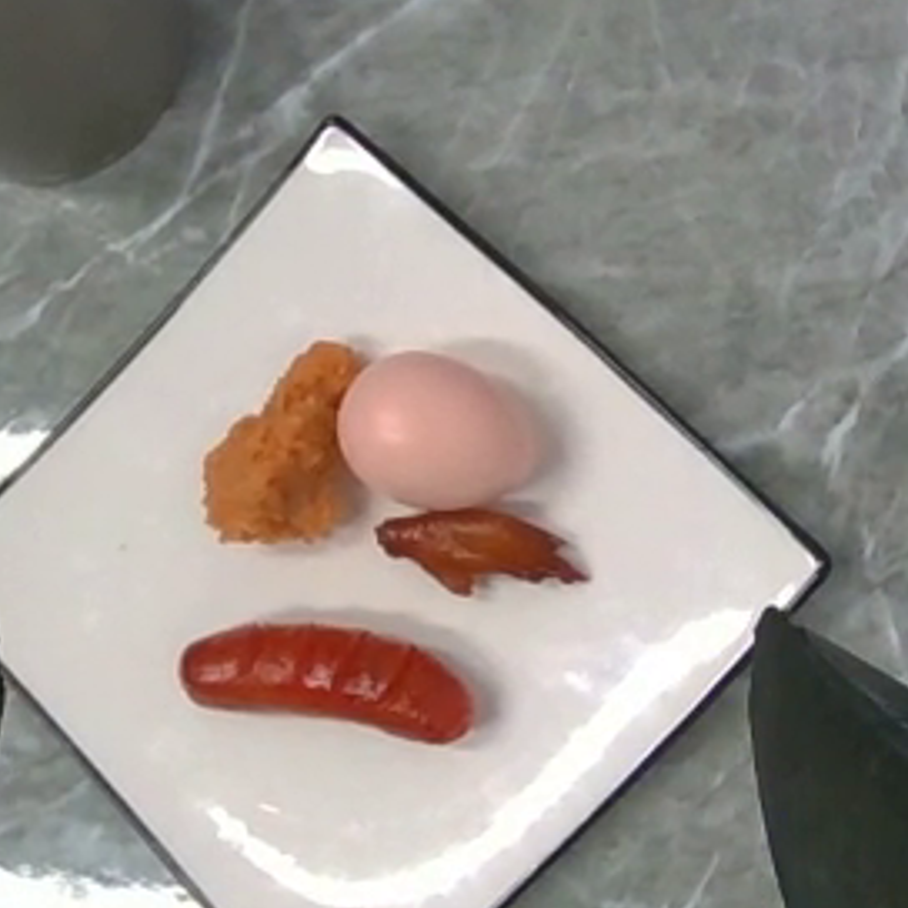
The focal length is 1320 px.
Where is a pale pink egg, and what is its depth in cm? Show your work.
Position in the image: (428, 425)
Edge pixels: (349, 391), (525, 479)
Apparent size = √((525 - 349)² + (479 - 391)²) = 197 px
Real size ≈ 5.9 cm
Distance from the camera = focal length × real size / apparent size = 1320 × 5.9 / 197 = 39.5 cm
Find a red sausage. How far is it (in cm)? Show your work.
Position in the image: (325, 672)
Edge pixels: (186, 652), (473, 699)
Apparent size = √((473 - 186)² + (699 - 652)²) = 291 px
Real size ≈ 9.2 cm
Distance from the camera = focal length × real size / apparent size = 1320 × 9.2 / 291 = 41.7 cm
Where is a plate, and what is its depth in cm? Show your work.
Position in the image: (345, 849)
Edge pixels: (137, 824), (587, 335)
Apparent size = √((587 - 137)² + (824 - 335)²) = 665 px
Real size ≈ 21.4 cm
Distance from the camera = focal length × real size / apparent size = 1320 × 21.4 / 665 = 42.5 cm
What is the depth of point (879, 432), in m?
0.40
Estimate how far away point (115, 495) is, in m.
0.44
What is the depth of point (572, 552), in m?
0.41
